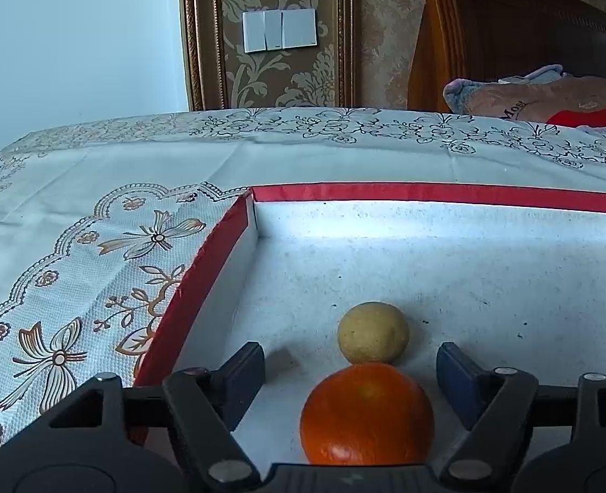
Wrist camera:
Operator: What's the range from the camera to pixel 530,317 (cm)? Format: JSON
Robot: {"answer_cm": 18.1}
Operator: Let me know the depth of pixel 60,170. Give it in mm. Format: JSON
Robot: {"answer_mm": 419}
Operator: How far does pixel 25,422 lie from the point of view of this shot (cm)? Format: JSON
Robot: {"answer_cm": 14.5}
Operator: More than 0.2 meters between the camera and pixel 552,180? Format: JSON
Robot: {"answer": true}
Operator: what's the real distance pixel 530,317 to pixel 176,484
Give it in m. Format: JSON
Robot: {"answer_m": 0.185}
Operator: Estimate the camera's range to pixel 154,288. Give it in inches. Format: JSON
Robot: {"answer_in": 8.9}
